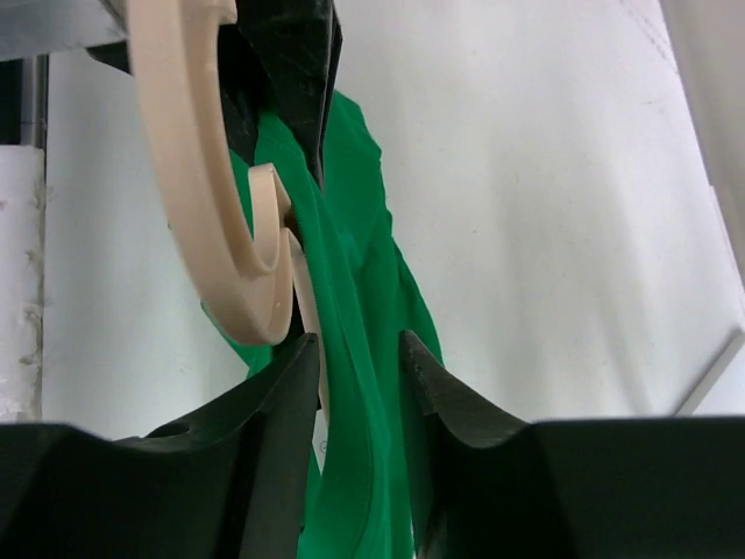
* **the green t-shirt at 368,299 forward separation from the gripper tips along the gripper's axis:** 14 centimeters
